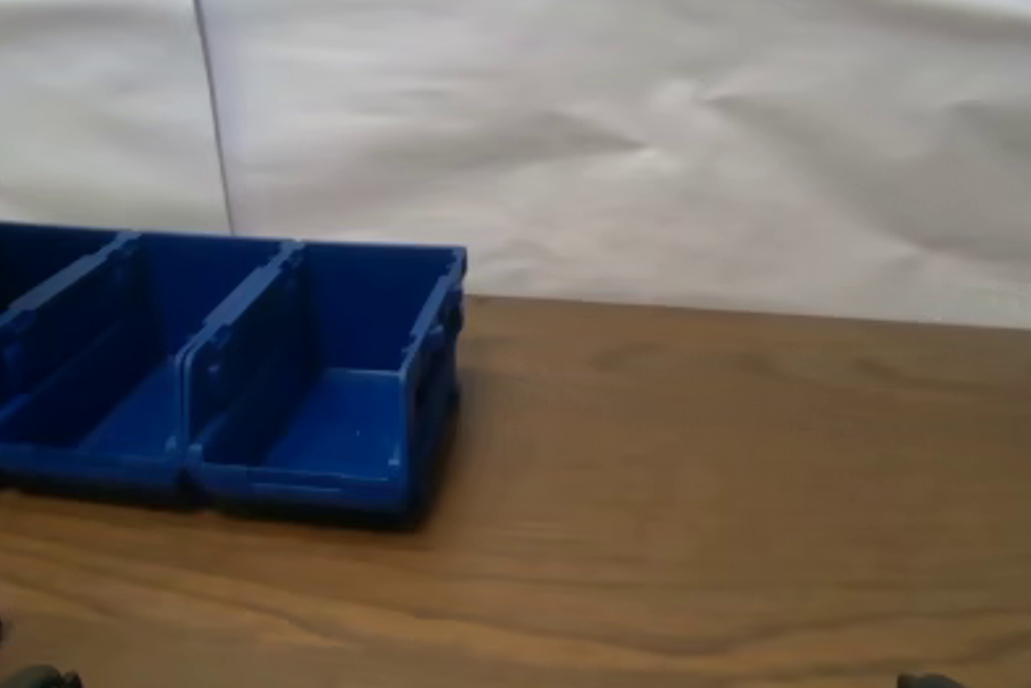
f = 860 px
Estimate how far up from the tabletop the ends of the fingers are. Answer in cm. ~17 cm
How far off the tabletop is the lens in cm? ~25 cm
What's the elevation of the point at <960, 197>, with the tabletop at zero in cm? ~9 cm
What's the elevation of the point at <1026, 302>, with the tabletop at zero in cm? ~2 cm
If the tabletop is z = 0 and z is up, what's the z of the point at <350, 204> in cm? ~6 cm
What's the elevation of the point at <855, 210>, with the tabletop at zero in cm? ~8 cm
